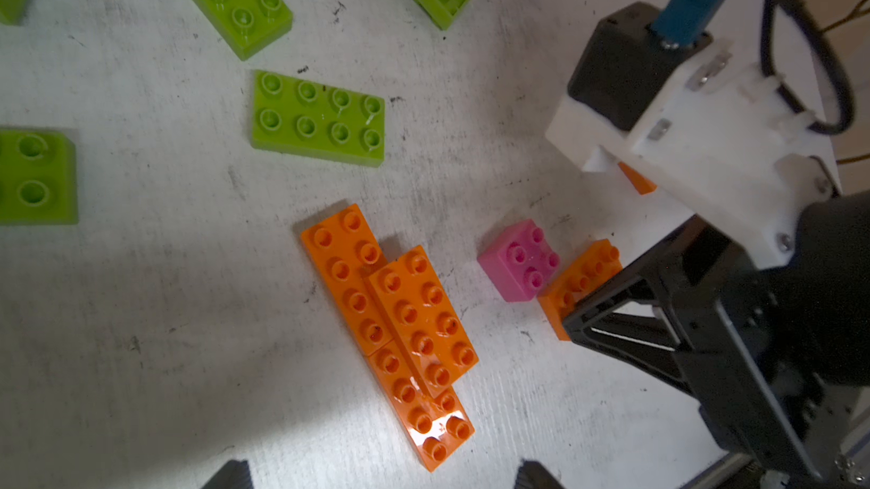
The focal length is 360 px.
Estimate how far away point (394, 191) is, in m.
0.190
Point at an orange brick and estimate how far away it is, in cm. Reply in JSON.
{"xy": [596, 264], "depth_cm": 22.0}
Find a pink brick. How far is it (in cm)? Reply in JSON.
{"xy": [519, 262], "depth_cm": 18.6}
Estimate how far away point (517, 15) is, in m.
0.228
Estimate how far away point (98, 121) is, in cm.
14.6
